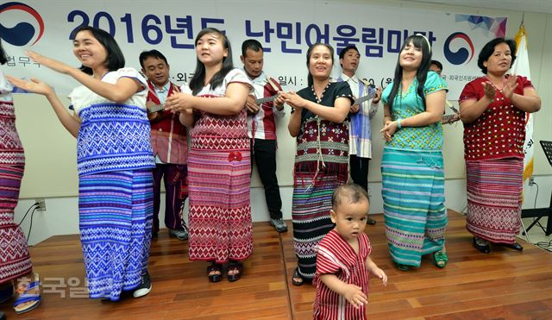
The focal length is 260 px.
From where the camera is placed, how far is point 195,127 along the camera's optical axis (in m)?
1.57

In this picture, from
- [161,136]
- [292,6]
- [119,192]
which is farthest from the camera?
[292,6]

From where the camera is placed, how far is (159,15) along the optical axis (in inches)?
98.0

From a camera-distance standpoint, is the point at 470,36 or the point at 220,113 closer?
the point at 220,113

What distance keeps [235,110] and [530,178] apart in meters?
4.02

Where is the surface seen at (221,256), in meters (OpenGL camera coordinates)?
(-0.34, -0.60, -1.61)

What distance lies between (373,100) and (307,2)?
1227mm

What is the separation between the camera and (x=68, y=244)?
240cm

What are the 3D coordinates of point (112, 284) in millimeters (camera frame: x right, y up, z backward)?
(-888, -675, -1397)

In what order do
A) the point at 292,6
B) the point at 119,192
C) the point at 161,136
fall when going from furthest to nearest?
1. the point at 292,6
2. the point at 161,136
3. the point at 119,192

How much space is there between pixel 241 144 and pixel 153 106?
1088mm

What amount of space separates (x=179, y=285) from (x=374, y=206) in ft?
7.62

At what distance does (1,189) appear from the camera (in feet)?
4.43

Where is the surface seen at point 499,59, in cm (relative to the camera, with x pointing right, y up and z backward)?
(160, 72, -184)

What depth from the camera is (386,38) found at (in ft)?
9.30

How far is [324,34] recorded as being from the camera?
2.72 meters

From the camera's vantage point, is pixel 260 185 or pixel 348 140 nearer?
pixel 348 140

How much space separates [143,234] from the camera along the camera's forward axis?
1451mm

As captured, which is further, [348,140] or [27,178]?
[27,178]

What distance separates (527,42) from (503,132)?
2.22 meters

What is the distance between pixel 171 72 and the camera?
8.45 feet

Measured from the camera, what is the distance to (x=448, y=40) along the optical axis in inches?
116

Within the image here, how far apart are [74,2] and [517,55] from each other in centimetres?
472
